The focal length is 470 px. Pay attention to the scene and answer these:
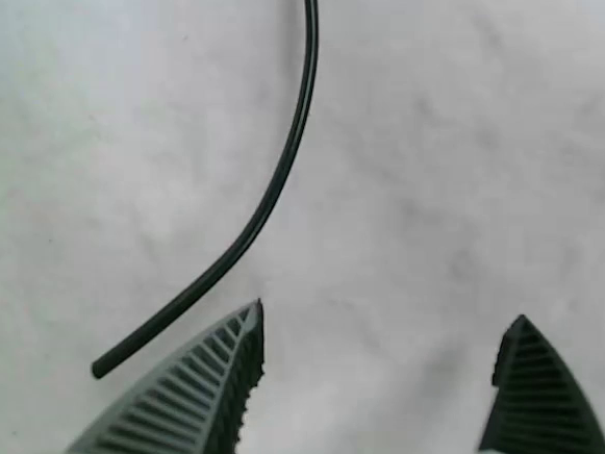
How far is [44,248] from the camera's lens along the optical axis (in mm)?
152

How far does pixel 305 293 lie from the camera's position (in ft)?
0.487

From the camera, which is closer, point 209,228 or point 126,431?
point 126,431

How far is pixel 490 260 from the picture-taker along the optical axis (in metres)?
0.143

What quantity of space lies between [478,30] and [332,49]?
0.137ft

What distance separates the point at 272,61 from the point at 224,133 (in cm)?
2.6

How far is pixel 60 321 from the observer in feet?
0.504

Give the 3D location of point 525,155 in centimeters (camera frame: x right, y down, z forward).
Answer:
(6.5, -2.1, 14.0)

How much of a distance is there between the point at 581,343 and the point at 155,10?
0.163 meters

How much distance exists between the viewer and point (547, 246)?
0.465ft

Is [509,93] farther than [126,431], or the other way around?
[509,93]

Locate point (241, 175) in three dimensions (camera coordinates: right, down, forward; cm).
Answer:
(-1.9, -1.6, 14.6)

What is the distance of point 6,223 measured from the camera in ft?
0.496

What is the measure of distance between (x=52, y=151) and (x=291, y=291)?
88mm

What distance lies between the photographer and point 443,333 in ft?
0.481

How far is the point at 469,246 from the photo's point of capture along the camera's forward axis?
0.470 ft
